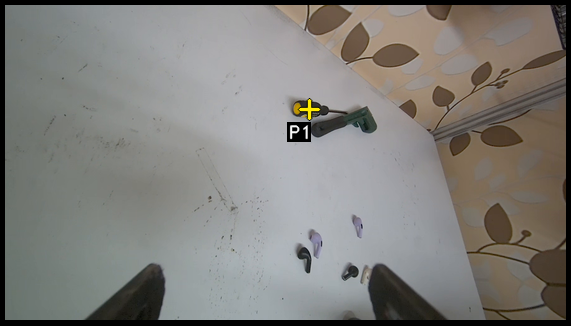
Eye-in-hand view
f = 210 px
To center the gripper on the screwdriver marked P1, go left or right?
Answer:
It's right for the screwdriver marked P1.
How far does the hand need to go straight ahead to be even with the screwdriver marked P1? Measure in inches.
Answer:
I'd say 12.2 inches.
